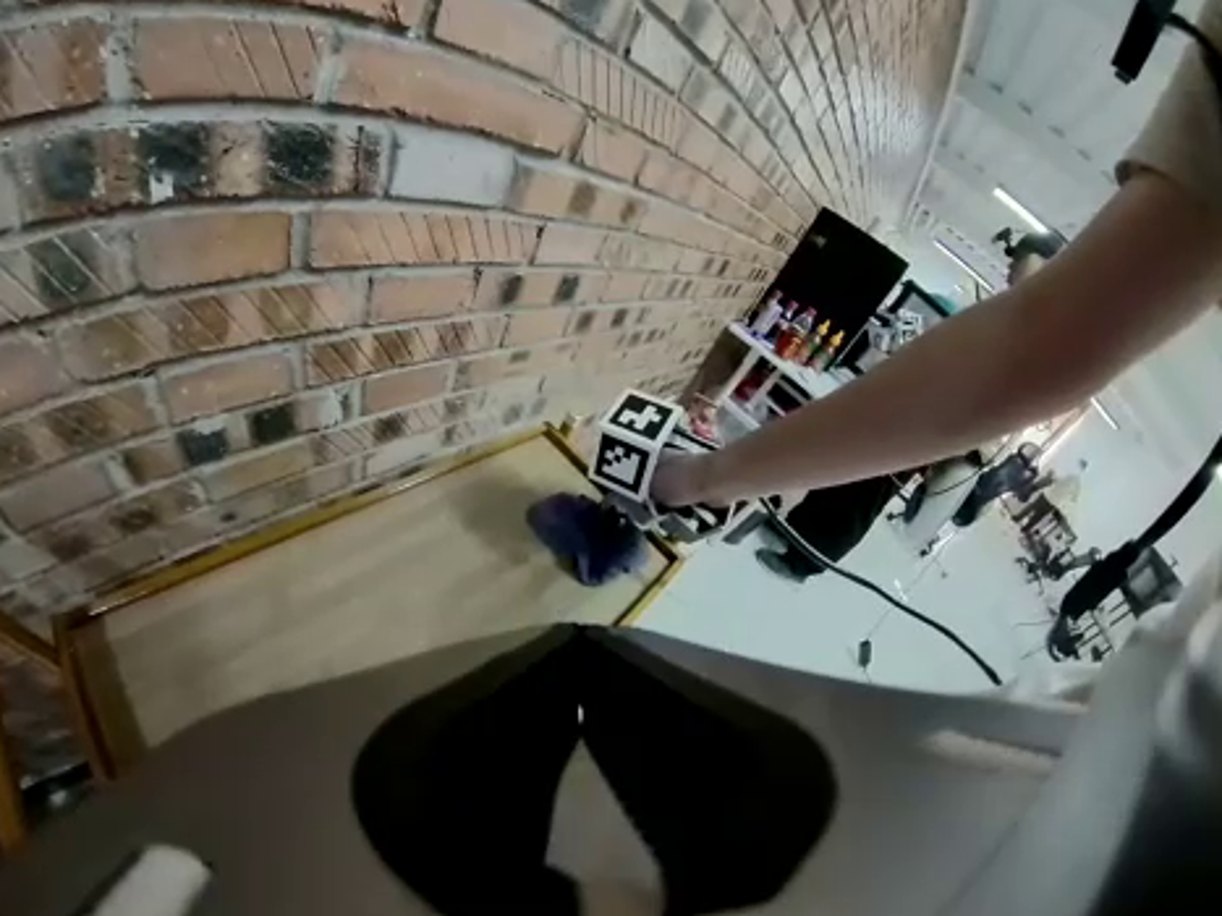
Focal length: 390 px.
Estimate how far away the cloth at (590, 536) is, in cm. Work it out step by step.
Real size ~ 13.5 cm
Edges: (548, 495), (626, 572)
Size in the image = sqrt((626 - 548)**2 + (572 - 495)**2) = 110 px
Depth = focal length * real size / size in the image = 390 * 13.5 / 110 = 47.9 cm
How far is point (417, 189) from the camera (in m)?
0.273
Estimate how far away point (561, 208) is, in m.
0.394
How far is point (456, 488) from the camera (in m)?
0.472
